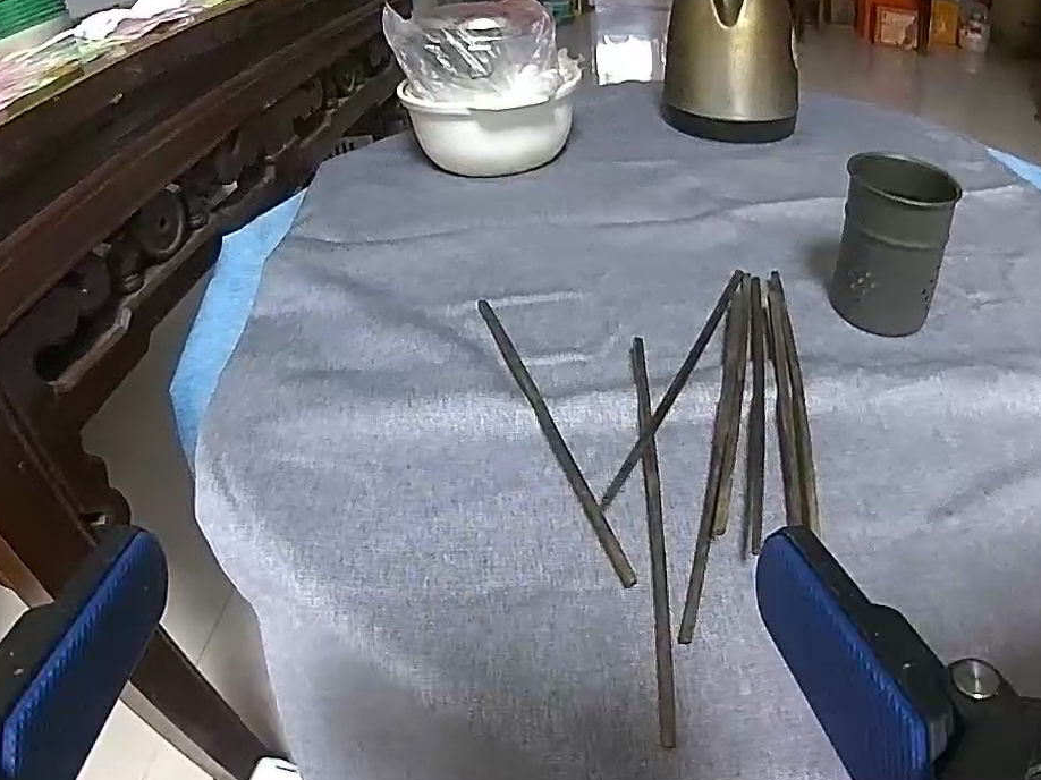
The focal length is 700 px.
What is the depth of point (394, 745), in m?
0.270
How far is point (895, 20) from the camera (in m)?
3.257
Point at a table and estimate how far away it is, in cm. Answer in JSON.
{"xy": [221, 291], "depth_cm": 53.6}
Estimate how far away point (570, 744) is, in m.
0.237
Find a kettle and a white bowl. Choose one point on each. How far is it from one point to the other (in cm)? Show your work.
Kettle: at (731, 48), depth ~ 63.6 cm
White bowl: at (488, 121), depth ~ 61.7 cm
Gap in the image plane ~ 27.4 cm
Depth gap = 63.6 - 61.7 = 1.9 cm
Distance = sqrt(gap in the image plane**2 + depth gap**2) = sqrt(27.4**2 + 1.9**2) = 27.5 cm
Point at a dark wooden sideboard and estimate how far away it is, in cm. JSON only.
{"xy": [96, 144], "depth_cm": 44.5}
